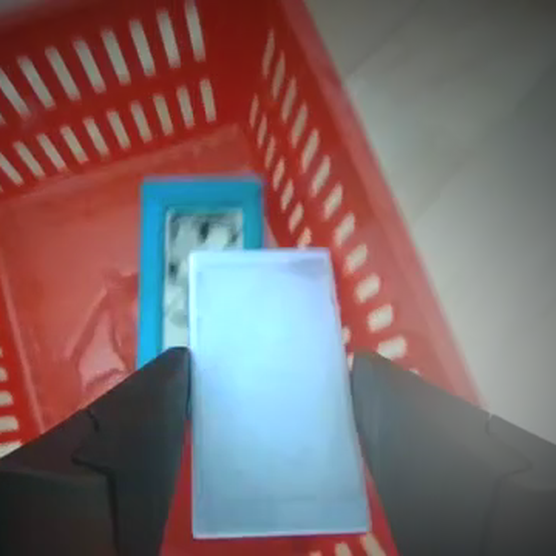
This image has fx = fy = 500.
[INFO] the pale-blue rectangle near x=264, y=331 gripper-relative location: Left: 1 mm, then up: 10 mm, then back: 1 mm.
